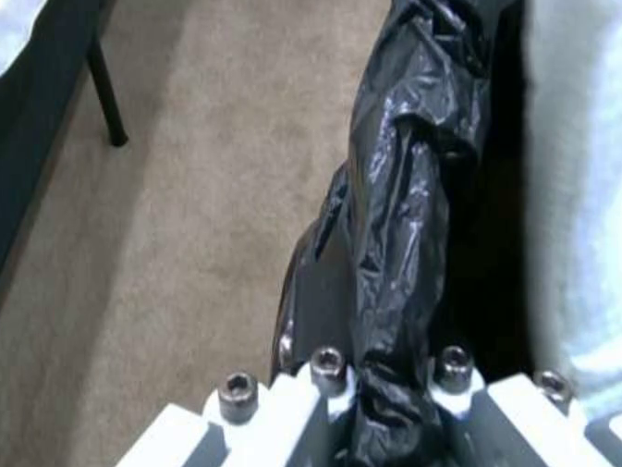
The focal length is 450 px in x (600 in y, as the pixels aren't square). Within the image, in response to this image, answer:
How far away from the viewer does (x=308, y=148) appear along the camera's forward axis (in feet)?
2.557

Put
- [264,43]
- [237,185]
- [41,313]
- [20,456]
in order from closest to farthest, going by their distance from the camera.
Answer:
[20,456] < [41,313] < [237,185] < [264,43]

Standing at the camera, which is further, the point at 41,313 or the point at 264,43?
the point at 264,43

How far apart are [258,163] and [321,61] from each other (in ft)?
0.789

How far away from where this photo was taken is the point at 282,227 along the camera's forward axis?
697 millimetres

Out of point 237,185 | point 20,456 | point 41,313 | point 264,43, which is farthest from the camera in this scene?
point 264,43

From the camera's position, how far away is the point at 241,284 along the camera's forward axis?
64.4 centimetres

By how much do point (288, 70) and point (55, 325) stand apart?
51.8 cm

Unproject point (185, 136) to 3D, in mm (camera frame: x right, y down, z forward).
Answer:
(-215, -123, 768)

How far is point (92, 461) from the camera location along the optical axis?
1.695 ft

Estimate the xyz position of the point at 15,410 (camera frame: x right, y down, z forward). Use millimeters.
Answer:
(-356, 159, 535)

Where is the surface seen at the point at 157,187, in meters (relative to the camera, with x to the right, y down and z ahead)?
(-0.243, -0.055, 0.713)

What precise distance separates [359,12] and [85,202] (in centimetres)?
62.2

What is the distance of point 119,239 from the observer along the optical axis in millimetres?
661

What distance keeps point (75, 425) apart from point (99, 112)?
1.367ft

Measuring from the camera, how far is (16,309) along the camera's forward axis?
595 mm

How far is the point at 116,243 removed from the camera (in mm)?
657

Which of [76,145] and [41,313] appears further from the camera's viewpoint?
[76,145]

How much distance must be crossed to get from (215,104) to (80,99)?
0.758 feet

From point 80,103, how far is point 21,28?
1.578 ft

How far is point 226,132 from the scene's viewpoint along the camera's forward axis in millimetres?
780

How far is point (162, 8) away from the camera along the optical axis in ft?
3.053

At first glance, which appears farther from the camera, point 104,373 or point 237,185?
point 237,185
